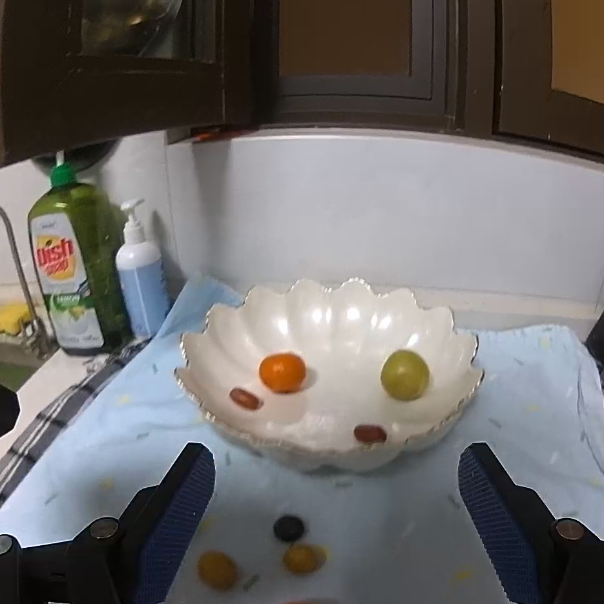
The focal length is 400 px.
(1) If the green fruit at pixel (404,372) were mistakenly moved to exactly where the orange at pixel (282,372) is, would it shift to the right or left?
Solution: Left
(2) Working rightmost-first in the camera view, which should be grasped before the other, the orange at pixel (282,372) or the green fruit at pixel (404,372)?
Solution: The green fruit
